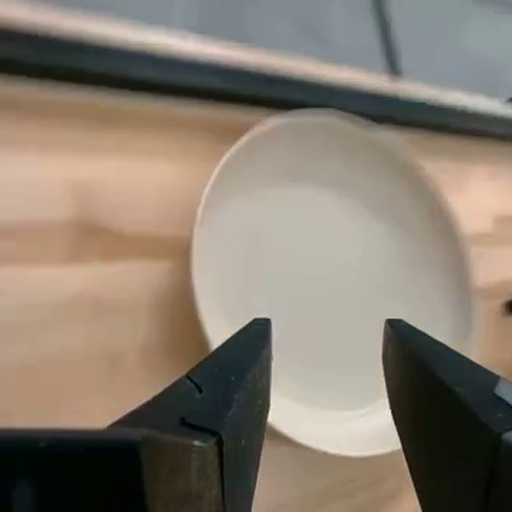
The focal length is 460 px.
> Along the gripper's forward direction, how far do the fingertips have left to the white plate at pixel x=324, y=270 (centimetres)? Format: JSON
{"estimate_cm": 17.8}
